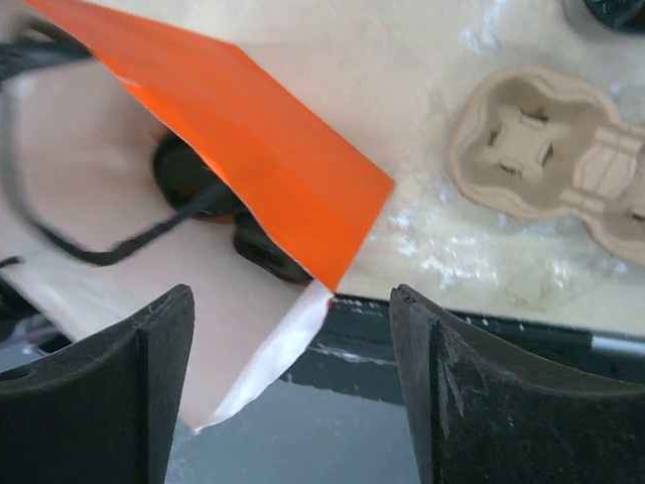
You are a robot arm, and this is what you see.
If I drew a straight line from the spot at pixel (530,109) to the spot at pixel (414,258), how long would it be, in cm? Round it. Use a full sentence.
A straight line from the spot at pixel (530,109) to the spot at pixel (414,258) would be 16 cm long.
is the spot at pixel (530,109) behind the spot at pixel (464,267) depth-wise
Return a boolean.
False
How far is the spot at pixel (415,156) from the spot at pixel (464,267), in cm? Round it. Use a full sentence.
Taking depth into account, the spot at pixel (415,156) and the spot at pixel (464,267) are 12 cm apart.
Which object lies further away from the lens, the spot at pixel (414,258) or the spot at pixel (229,216)? Use a full sentence.
Comparing the spot at pixel (229,216) and the spot at pixel (414,258), the more distant object is the spot at pixel (414,258).
Estimate depth: the spot at pixel (487,456). (in cm) Round it. Use a full sentence.
From the viewpoint of this photo, the spot at pixel (487,456) is 8 cm away.
